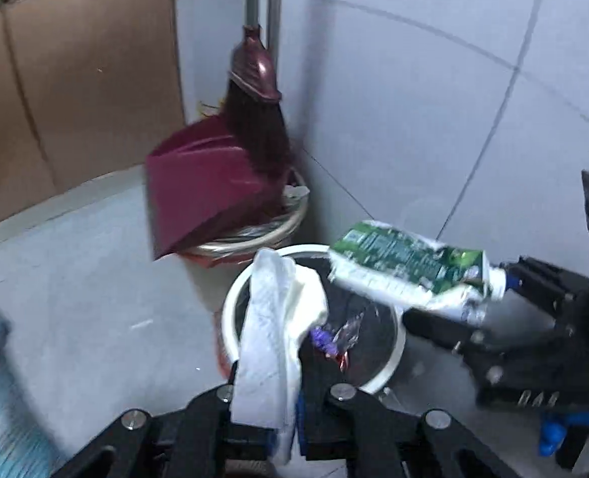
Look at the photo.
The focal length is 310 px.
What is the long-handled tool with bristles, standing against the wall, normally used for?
It is normally used for sweeping dirt and debris off the floor.
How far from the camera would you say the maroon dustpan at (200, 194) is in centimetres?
The maroon dustpan at (200, 194) sits about 49.0 centimetres away.
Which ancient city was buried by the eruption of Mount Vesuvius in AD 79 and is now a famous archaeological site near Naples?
Pompeii was buried by the eruption of Mount Vesuvius in AD 79.
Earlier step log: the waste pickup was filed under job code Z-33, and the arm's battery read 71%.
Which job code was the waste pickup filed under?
Z-33
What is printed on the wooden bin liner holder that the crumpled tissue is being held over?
The bin isn't wooden; it's a round bin with a white rim.
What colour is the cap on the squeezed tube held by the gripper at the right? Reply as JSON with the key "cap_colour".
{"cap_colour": "white"}
